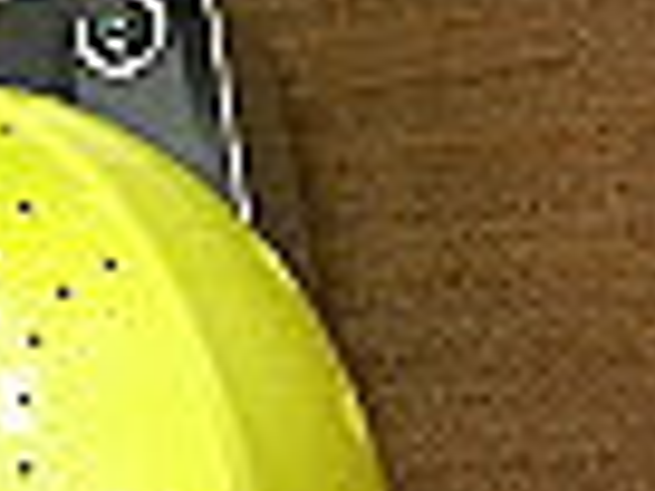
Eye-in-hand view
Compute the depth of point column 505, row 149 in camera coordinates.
approximately 0.751 m

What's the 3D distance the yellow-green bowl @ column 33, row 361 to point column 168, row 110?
approximately 0.311 m

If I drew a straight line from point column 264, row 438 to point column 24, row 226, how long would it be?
approximately 0.103 m

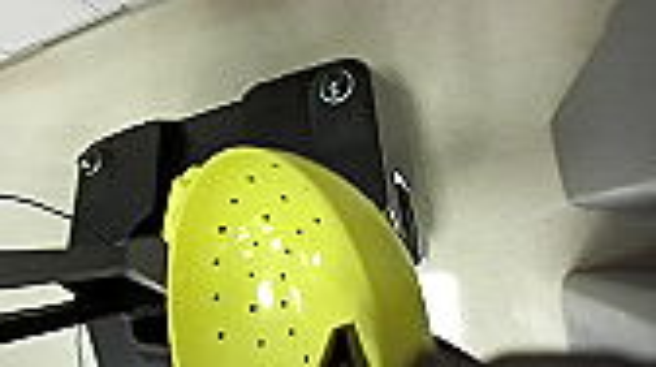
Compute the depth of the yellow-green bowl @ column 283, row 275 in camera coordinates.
approximately 0.192 m

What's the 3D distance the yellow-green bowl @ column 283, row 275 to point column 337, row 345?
approximately 0.082 m

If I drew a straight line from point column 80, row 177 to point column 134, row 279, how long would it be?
approximately 0.462 m

